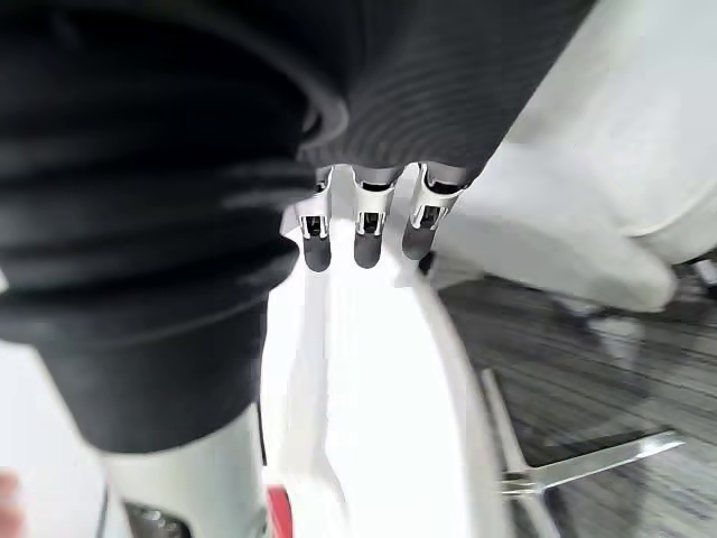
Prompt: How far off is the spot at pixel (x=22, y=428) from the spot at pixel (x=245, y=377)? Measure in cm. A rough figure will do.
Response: It comes to 85 cm.

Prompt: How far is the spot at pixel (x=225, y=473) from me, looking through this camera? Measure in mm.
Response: Depth: 65 mm.

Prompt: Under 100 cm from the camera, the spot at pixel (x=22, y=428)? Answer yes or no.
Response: Yes

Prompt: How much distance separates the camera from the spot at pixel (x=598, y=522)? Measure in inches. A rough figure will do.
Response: Close to 20 in.

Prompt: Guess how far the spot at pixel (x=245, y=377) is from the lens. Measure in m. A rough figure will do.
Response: Maybe 0.06 m.

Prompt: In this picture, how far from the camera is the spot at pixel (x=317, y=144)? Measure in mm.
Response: Looks like 63 mm.

